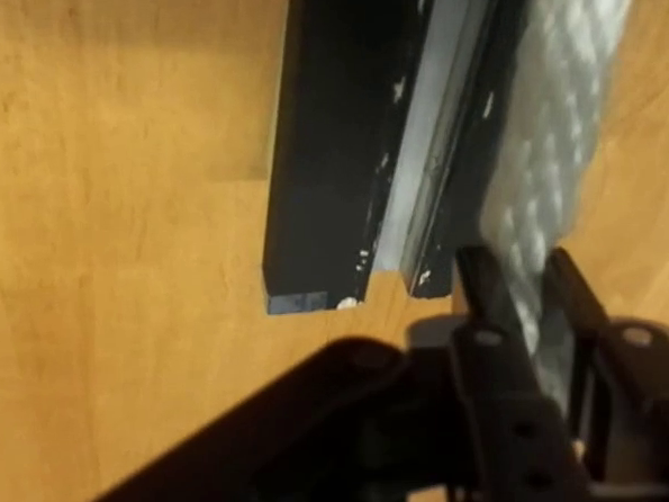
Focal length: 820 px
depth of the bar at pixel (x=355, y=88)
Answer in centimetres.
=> 16.2 centimetres
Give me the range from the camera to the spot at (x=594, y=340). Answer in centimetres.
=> 12.8 centimetres
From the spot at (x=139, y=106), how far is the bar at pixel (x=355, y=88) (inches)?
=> 3.8 inches
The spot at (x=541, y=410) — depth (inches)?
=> 4.0 inches
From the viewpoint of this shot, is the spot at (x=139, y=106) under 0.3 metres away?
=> yes
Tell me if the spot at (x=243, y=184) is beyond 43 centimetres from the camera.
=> no
